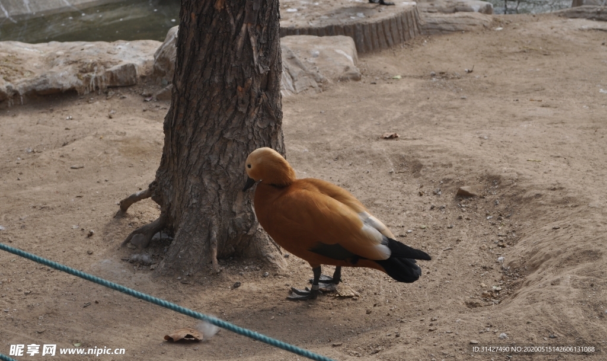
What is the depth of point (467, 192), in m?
4.707
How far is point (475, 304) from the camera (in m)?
3.369
